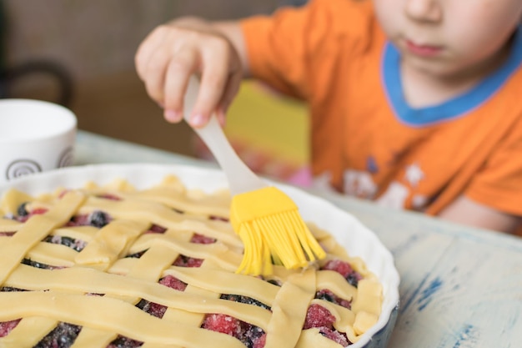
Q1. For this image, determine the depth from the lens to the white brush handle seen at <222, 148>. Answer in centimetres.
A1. ~53.7 centimetres

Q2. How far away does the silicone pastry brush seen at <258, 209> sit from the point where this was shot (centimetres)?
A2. ~50.4 centimetres

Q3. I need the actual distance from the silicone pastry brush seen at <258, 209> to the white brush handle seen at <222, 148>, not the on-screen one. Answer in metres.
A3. ~0.052 metres

